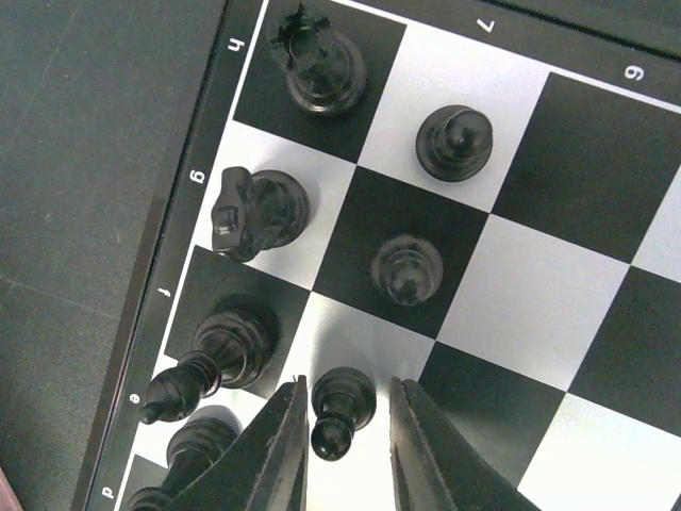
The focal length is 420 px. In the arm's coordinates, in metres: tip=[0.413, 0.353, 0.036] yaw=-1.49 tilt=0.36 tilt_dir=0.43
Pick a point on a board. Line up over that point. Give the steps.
Board: at (545, 345)
Spot straight below the gripper: (348, 401)
Gap right in the image ~ 0.044 m
Gap up in the image ~ 0.013 m
Image right, in the arm's axes = (cos(yaw), sin(yaw)) = (cos(-1.49), sin(-1.49)) = (0.081, -0.997)
Image up, in the arm's axes = (-sin(yaw), cos(yaw)) = (0.997, 0.081)
Move = gap right * image right + gap up * image up = 0.044 * (0.081, -0.997) + 0.013 * (0.997, 0.081) = (0.017, -0.043) m
Goal = tip + move = (0.413, 0.353) + (0.017, -0.043) = (0.430, 0.310) m
Length of the move = sqrt(0.017**2 + (-0.043)**2) = 0.046 m
Lined up to begin with (within 0.02 m)? 0.046 >= 0.02, so no
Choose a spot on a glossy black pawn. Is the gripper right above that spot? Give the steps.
Glossy black pawn: at (454, 135)
Spot straight below the gripper: (348, 401)
Gap right in the image ~ 0.021 m
Gap up in the image ~ 0.057 m
Image right, in the arm's axes = (cos(yaw), sin(yaw)) = (cos(-1.49), sin(-1.49)) = (0.081, -0.997)
Image up, in the arm's axes = (-sin(yaw), cos(yaw)) = (0.997, 0.081)
Move = gap right * image right + gap up * image up = 0.021 * (0.081, -0.997) + 0.057 * (0.997, 0.081) = (0.059, -0.016) m
Goal = tip + move = (0.413, 0.353) + (0.059, -0.016) = (0.472, 0.337) m
Length of the move = sqrt(0.059**2 + (-0.016)**2) = 0.061 m
Lined up (within 0.02 m)? 0.061 >= 0.02, so no
